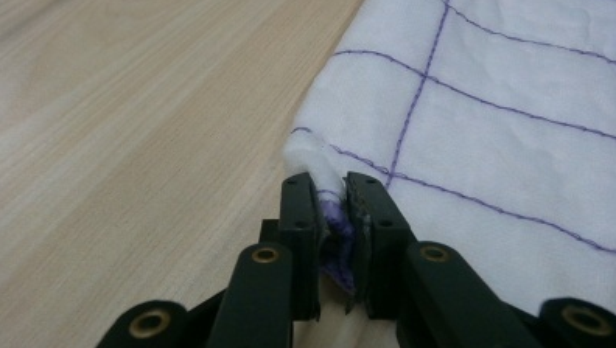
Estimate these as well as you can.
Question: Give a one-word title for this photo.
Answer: Grasp

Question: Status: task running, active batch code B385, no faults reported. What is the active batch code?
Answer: The active batch code is B385.

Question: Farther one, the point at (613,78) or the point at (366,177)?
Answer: The point at (613,78)

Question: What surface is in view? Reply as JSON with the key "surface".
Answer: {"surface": "light wood-grain surface"}

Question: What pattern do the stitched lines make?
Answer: A purple grid

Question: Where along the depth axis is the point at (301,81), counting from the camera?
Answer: Approx. 0.148 metres

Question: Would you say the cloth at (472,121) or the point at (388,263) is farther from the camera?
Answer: The cloth at (472,121)

